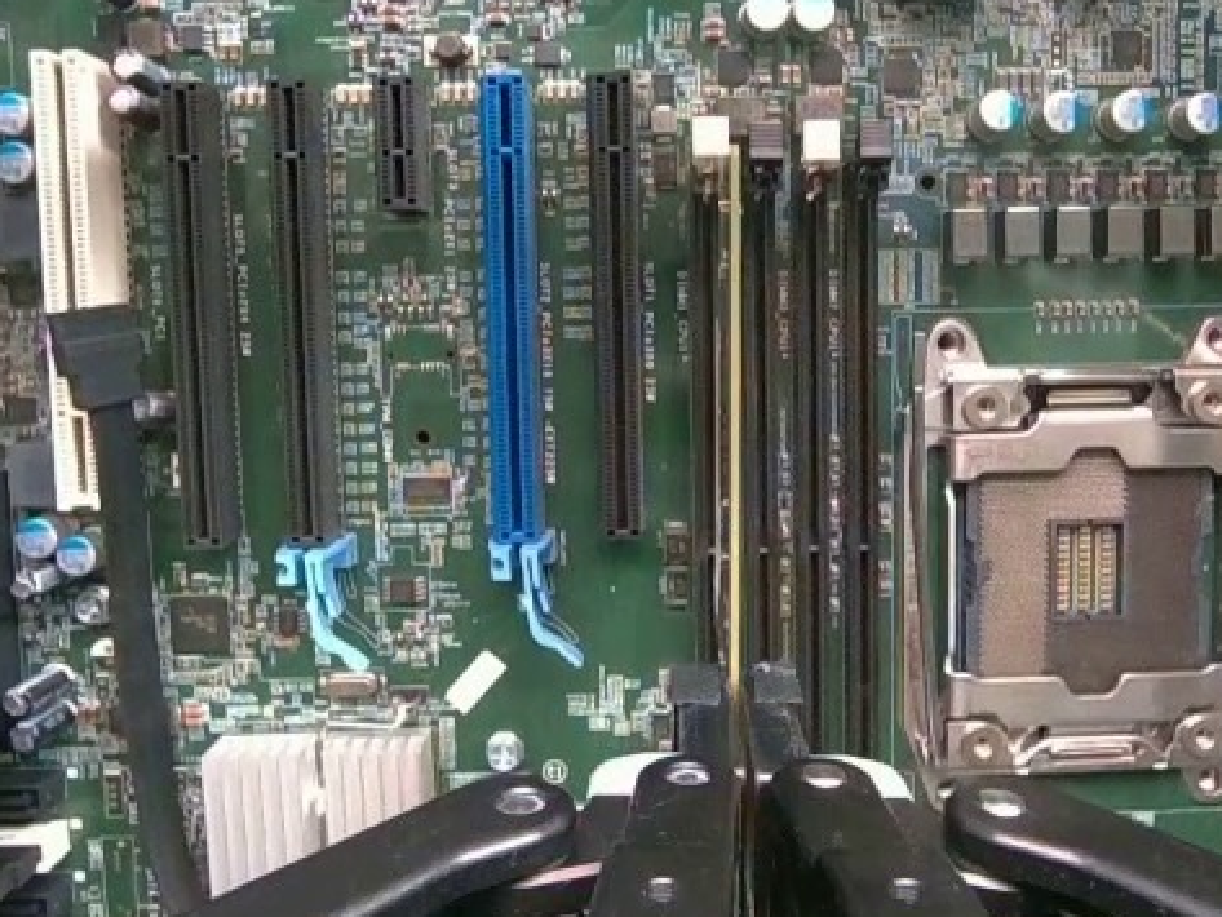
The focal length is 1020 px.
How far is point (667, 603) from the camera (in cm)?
21.0
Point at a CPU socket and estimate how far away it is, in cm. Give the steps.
Pixel: (1086, 502)
Opposite edges: (1084, 369), (1088, 772)
Size in the image = sqrt((1088 - 1084)^2 + (772 - 369)^2) = 403 px
Actual size: about 8.4 cm
Distance from the camera = focal length * actual size / size in the image = 1020 * 8.4 / 403 = 21.3 cm
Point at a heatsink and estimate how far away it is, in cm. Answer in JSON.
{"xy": [290, 796], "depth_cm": 20.3}
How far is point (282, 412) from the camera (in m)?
0.204
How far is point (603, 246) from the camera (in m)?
0.198
